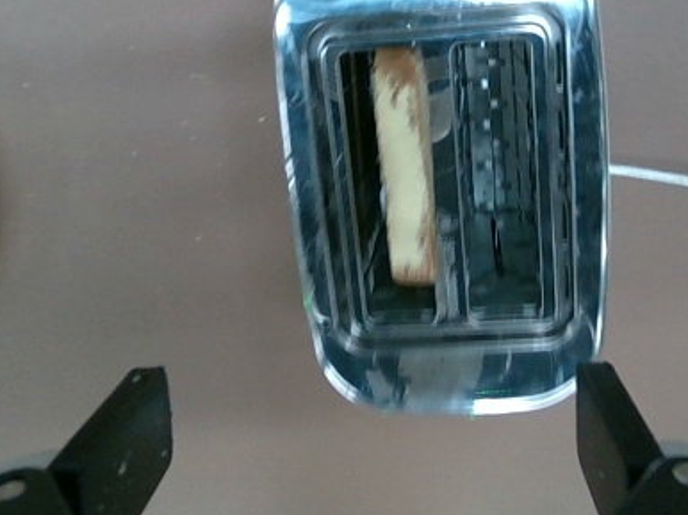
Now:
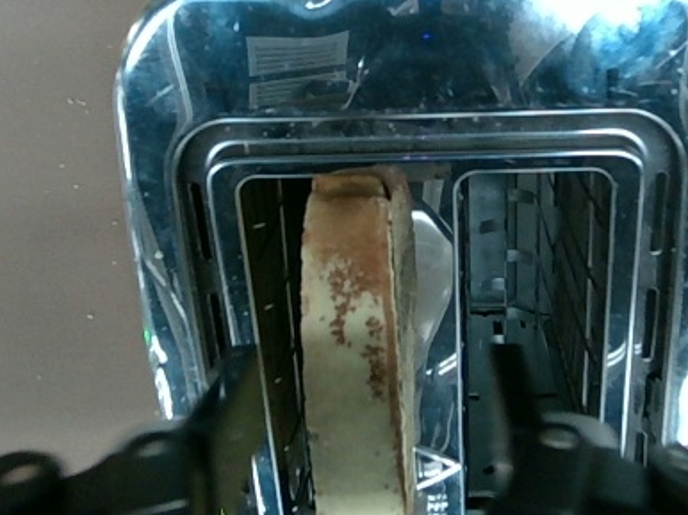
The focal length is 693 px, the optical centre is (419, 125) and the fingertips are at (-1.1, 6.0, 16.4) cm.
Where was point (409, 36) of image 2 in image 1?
out of view
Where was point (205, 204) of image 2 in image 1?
[319, 70]
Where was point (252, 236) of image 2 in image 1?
[342, 88]
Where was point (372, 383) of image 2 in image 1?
[410, 125]
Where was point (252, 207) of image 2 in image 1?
[343, 74]
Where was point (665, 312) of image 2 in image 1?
[567, 122]
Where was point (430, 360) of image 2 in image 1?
[440, 155]
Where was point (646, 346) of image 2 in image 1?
[560, 145]
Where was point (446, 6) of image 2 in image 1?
out of view
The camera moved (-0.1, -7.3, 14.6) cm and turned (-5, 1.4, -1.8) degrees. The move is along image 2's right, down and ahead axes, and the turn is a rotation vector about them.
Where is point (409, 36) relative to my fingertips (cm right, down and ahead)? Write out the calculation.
Match in image 1: out of view, so can't triangulate
Estimated depth ≈ 14.8 cm
Right of the camera = (x - centre x) · depth / focal length = (409 - 419) · 14.8 / 693 = -0.2 cm
Down from the camera = (y - centre y) · depth / focal length = (36 - 125) · 14.8 / 693 = -1.9 cm
Offset = (right, down, depth) - fingertips = (-0.2, -1.9, 14.8) - (-1.1, 6.0, 16.4) = (0.9, -7.9, -1.6) cm
Would closing now pinch that exact spot? no
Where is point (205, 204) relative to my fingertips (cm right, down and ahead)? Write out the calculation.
Match in image 1: (319, 70)
Lens distortion: small
Without the rotation = (319, 70) rotated by (5, -1.4, 1.8) degrees = (303, 5)
Parallax in y = 5 - 204 = -199 px
Pixels from centre = 5 - 125 = -120 px
Depth = (focal length · move down - pixels from centre · move ahead) / parallax = (693 · (-7.3) - (-120) · 14.6) / (-199) = (-5058.9 - (-1752)) / (-199) = -3306.9 / (-199) = 16.6 cm
Right of the camera = (x - centre x) · depth / focal length = (205 - 419) · 16.6 / 693 = -5.1 cm
Down from the camera = (y - centre y) · depth / focal length = (204 - 125) · 16.6 / 693 = 1.9 cm
Offset = (right, down, depth) - fingertips = (-5.1, 1.9, 16.6) - (-1.1, 6.0, 16.4) = (-4.0, -4.1, 0.2) cm
Would closing now pinch that exact spot? no
